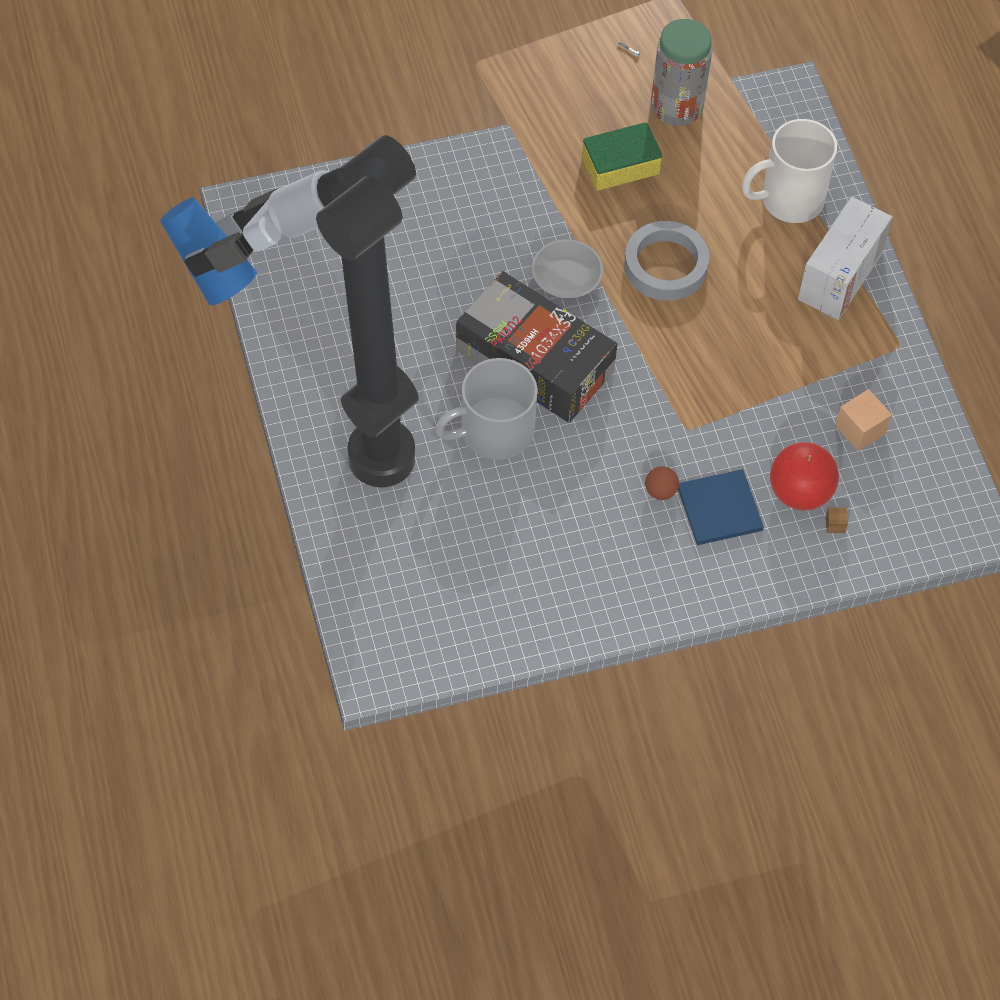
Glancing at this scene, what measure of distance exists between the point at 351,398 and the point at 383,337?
126 mm

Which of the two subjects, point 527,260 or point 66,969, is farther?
point 66,969

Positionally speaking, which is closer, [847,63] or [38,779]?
[38,779]

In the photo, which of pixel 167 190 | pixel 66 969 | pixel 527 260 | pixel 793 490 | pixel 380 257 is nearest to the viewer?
pixel 380 257

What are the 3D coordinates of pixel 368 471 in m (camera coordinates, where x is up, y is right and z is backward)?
(0.033, -0.154, -2.884)

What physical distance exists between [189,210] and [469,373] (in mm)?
377

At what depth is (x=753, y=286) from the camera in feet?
10.05

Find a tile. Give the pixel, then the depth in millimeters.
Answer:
(720, 507), 2899 millimeters

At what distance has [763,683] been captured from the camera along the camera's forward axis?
3590mm

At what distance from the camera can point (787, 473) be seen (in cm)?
285.8

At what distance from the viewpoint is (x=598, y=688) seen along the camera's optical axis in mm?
3580

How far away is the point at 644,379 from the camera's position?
299.4 centimetres

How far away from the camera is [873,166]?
4.06 m

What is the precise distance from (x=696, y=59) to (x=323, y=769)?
114.1 centimetres

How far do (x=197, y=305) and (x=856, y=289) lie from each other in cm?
124.4

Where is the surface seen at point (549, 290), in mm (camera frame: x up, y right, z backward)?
(258, 61, -3040)

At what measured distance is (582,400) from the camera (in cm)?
295.3

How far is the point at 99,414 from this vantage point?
3787 millimetres
